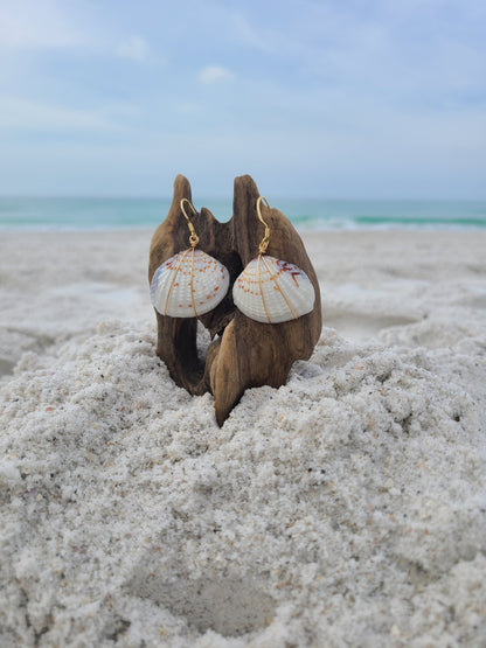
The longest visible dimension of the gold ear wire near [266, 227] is 0.8 inches.
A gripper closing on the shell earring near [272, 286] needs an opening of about 1.1 inches.
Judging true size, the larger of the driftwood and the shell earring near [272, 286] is the driftwood.
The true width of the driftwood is 2.4 inches.
